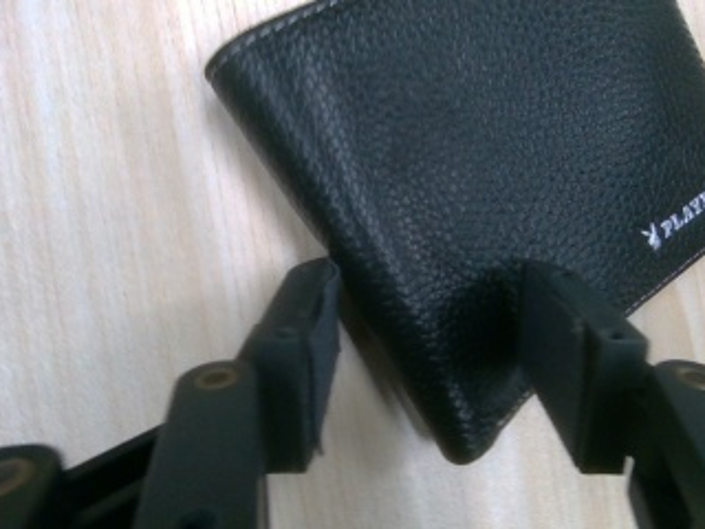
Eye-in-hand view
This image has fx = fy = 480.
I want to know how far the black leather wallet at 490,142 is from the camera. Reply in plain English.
The black leather wallet at 490,142 lies at roughly 107mm from the camera.

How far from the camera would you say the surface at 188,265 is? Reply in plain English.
The z-distance from the camera to the surface at 188,265 is 101mm.

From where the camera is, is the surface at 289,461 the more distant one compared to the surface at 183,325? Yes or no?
no

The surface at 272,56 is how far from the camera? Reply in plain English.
The camera sees the surface at 272,56 at a depth of 91mm.

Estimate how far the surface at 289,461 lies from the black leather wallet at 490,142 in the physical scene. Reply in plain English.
Measured in 3D, the distance from the black leather wallet at 490,142 to the surface at 289,461 is 78mm.

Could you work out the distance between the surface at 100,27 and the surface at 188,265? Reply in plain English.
As the crow flies, the surface at 100,27 to the surface at 188,265 is 51mm.

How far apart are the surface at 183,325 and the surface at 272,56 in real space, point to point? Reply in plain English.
Measured point to point, the surface at 183,325 and the surface at 272,56 are 56mm apart.

